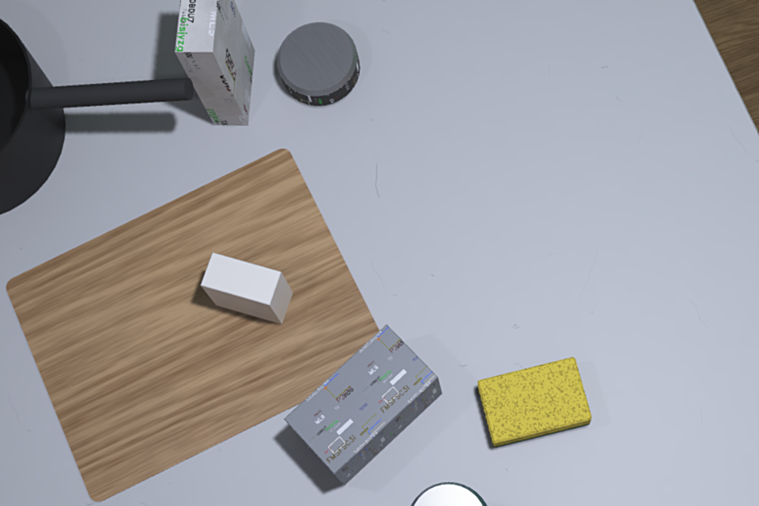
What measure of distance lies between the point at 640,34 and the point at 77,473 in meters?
0.733

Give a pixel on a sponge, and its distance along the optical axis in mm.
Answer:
(534, 402), 1279 mm

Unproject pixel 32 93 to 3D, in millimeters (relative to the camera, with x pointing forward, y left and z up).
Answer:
(1333, 345, 158)

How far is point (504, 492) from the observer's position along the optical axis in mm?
1285

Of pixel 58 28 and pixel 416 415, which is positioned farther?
pixel 58 28

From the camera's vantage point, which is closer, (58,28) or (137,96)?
(137,96)

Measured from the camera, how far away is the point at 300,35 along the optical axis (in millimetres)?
1413

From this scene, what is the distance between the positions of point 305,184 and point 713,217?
417 mm

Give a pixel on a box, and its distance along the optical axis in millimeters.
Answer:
(247, 288), 1291 millimeters

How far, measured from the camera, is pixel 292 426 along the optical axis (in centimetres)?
124.4

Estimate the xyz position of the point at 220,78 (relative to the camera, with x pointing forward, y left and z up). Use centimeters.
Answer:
(131.4, 15.5, 17.1)

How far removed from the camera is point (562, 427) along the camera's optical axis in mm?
1274

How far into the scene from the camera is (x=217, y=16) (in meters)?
1.272

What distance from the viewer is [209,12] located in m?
1.271

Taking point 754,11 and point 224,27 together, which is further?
point 754,11

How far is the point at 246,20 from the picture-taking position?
4.804 ft

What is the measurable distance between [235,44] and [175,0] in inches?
6.49

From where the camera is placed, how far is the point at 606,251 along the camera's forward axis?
53.04 inches

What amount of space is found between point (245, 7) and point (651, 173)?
1.557ft
